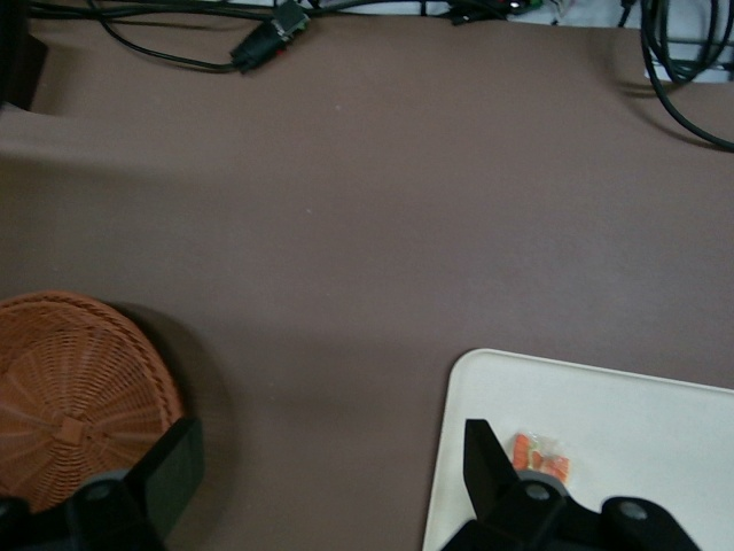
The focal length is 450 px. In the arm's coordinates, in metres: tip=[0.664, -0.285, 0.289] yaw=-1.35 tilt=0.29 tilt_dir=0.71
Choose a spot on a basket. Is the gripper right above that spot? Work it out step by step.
Basket: pixel (90, 396)
Where the gripper would land: (396, 357)
Offset right in the image: about -0.319 m
Offset up in the image: about -0.039 m
Image right, in the arm's axes = (cos(yaw), sin(yaw)) = (cos(-1.35), sin(-1.35)) = (0.219, -0.976)
Image up, in the arm's axes = (-sin(yaw), cos(yaw)) = (0.976, 0.219)
Move = offset right * image right + offset up * image up = -0.319 * (0.219, -0.976) + (-0.039) * (0.976, 0.219) = (-0.108, 0.303) m
Target = tip + move = (0.664, -0.285) + (-0.108, 0.303) = (0.556, 0.018) m
Distance to move = sqrt((-0.108)^2 + 0.303^2) = 0.322 m
Lined up (within 0.02 m)? 0.322 >= 0.02, so no
